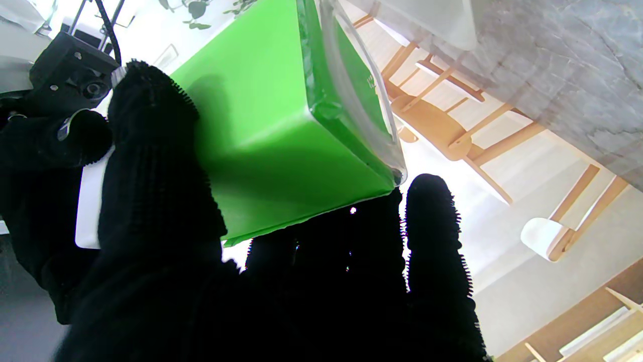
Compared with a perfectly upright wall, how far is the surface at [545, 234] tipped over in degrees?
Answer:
15
